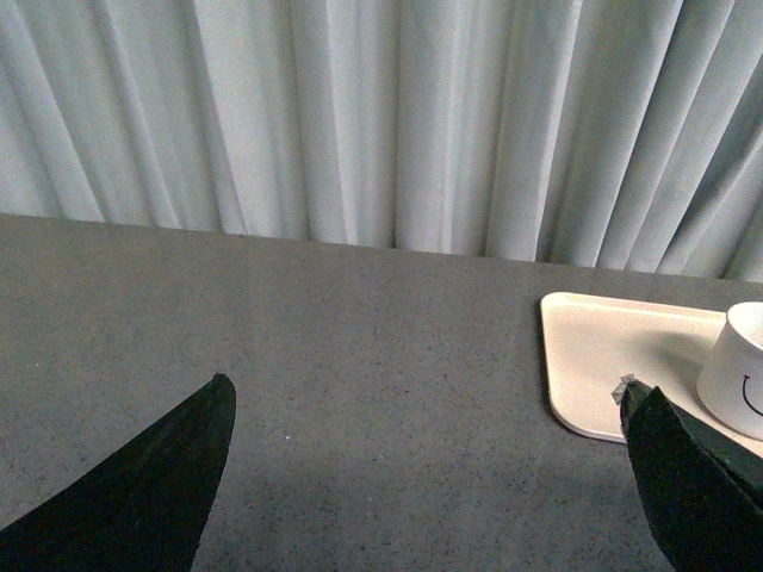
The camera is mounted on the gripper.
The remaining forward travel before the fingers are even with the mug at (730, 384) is 22.1 centimeters.
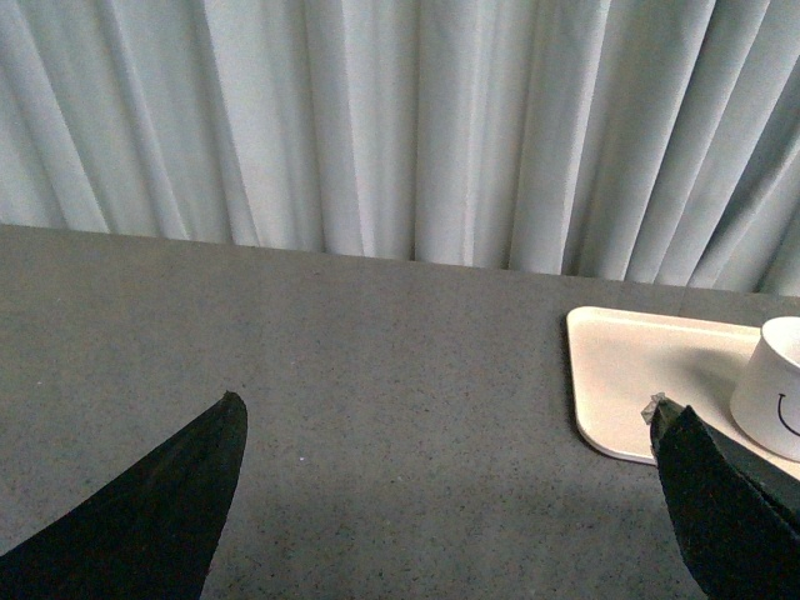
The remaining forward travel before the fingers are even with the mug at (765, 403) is 22.1 centimeters.
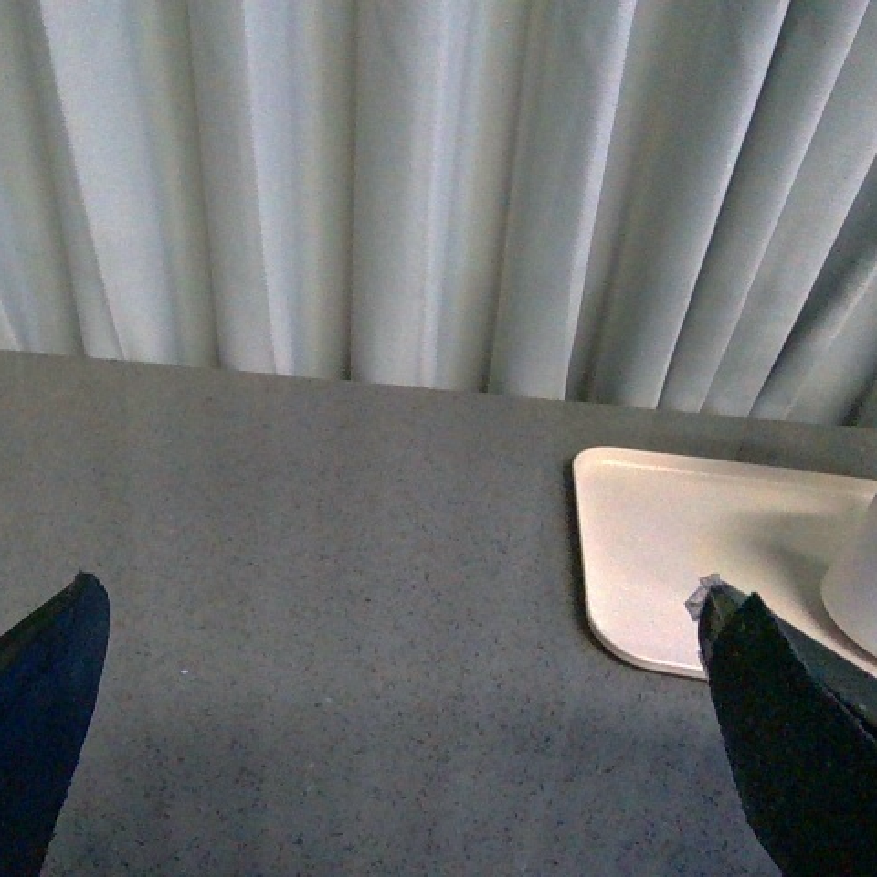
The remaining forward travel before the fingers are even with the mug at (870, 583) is 22.0 centimeters.
